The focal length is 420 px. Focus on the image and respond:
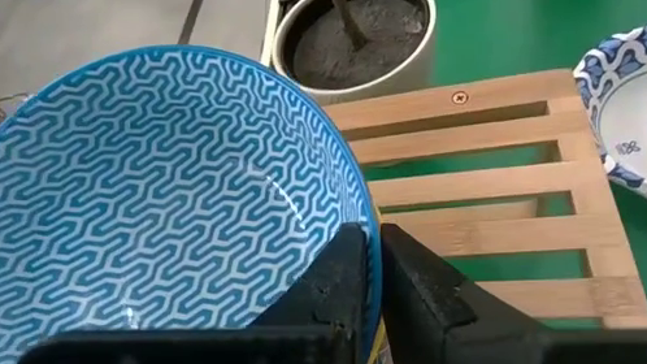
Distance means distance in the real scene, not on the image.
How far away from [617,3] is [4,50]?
338.1cm

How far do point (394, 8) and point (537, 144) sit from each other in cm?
19.5

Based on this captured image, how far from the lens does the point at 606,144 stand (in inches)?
13.73

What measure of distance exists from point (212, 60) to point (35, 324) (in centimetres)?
10.1

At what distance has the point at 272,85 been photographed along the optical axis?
0.130 meters

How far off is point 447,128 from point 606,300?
10.8cm

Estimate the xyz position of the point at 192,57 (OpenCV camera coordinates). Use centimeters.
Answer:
(-4.3, -4.1, 13.8)

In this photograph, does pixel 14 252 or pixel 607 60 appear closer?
pixel 14 252

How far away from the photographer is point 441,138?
8.47 inches

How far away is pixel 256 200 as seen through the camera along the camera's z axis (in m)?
0.146

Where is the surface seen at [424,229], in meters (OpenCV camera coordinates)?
(0.047, 0.022, 0.195)

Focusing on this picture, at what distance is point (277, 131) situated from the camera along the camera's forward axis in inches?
5.44

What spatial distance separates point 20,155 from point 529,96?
222mm

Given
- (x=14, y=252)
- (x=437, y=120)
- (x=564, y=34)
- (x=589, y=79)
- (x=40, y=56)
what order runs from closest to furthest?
1. (x=14, y=252)
2. (x=437, y=120)
3. (x=589, y=79)
4. (x=564, y=34)
5. (x=40, y=56)

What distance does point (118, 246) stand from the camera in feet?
0.494

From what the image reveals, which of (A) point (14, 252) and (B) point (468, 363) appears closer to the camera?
(B) point (468, 363)

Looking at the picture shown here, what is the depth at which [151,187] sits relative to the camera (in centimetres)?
15.4

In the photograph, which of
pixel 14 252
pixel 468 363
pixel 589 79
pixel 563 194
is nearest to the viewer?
pixel 468 363

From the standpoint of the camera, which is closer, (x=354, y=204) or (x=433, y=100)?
(x=354, y=204)

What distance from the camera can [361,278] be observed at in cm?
7.7

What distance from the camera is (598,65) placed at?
34.8 cm

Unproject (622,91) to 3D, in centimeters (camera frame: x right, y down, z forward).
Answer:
(26.7, -8.0, 36.4)
